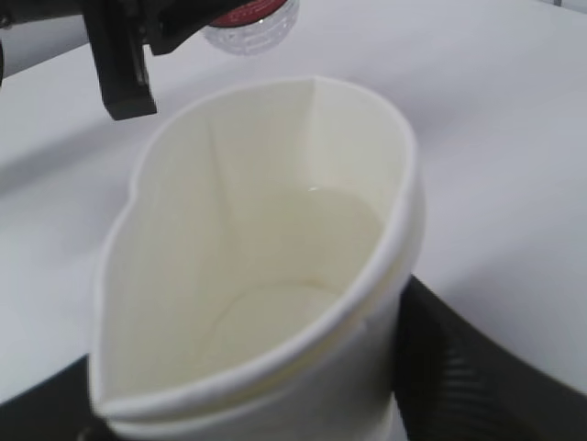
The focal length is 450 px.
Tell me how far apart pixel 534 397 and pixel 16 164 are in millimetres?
477

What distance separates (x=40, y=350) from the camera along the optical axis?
0.254 meters

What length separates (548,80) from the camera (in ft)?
1.057

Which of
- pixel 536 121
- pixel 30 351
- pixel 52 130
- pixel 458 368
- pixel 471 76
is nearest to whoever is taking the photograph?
pixel 458 368

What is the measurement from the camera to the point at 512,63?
13.71 inches

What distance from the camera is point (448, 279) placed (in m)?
0.223

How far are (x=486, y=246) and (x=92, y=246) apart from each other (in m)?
0.251

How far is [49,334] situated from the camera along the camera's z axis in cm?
26.1

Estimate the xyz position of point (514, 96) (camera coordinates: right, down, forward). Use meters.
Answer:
(0.153, -0.075, 0.318)

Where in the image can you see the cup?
[276, 277]

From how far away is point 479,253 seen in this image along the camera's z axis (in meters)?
0.230

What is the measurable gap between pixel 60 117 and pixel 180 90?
0.138 meters

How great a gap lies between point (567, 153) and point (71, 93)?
0.509m

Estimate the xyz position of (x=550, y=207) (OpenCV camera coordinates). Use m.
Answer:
(0.135, 0.002, 0.240)

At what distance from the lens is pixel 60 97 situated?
0.531 metres

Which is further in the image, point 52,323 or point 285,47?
point 285,47

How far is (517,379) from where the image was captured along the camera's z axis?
0.071 meters
